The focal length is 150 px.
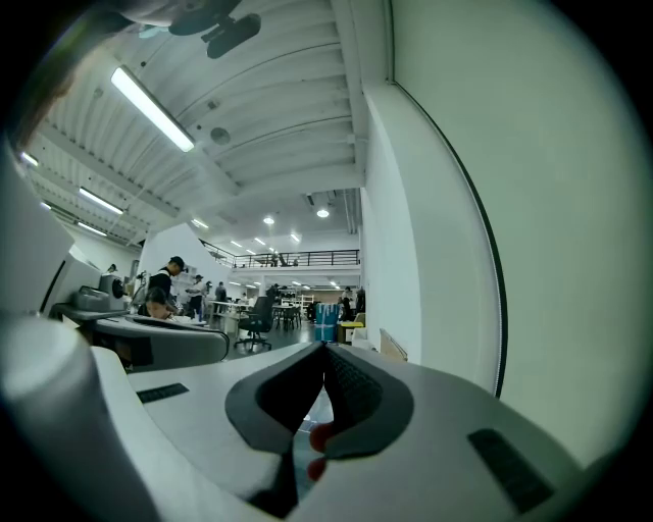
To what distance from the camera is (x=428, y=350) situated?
282 millimetres

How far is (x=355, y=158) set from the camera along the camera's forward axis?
1.637 metres

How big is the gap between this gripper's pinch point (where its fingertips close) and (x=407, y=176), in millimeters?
513

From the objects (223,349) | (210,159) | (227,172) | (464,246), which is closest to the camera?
(223,349)

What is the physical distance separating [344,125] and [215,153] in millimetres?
1673

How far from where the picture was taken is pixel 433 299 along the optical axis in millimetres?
310

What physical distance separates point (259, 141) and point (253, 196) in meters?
0.864

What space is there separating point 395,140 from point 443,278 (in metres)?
0.530

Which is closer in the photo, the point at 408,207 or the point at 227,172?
the point at 408,207

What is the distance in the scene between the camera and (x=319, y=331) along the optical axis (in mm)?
2863

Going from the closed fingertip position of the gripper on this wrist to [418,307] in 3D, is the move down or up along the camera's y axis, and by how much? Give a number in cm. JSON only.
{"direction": "down", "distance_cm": 5.6}

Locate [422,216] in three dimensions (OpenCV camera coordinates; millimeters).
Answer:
(260, -125, 368)

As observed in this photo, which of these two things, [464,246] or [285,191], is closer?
[464,246]

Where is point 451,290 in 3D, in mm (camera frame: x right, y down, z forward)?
(297, 66, 305)

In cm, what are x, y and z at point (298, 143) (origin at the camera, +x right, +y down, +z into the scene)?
(-34.6, -144.5, 156.5)

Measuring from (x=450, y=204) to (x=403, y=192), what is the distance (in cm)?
14.5

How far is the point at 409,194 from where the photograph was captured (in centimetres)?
39.4

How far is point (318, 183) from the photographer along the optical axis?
1.932 m

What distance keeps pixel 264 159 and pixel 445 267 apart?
2299 millimetres

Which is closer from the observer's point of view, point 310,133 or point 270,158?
point 310,133

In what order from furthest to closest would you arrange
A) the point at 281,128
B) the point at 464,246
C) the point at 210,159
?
the point at 210,159 → the point at 281,128 → the point at 464,246

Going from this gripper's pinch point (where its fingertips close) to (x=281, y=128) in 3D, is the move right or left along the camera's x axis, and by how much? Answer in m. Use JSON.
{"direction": "left", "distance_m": 0.506}

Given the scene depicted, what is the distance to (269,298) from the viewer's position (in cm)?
287.4

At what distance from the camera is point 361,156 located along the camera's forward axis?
1.586 meters

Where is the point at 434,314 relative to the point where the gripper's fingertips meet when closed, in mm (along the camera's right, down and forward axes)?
(252, 66, 194)

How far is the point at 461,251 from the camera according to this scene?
0.323 metres

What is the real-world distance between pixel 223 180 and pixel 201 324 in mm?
2125
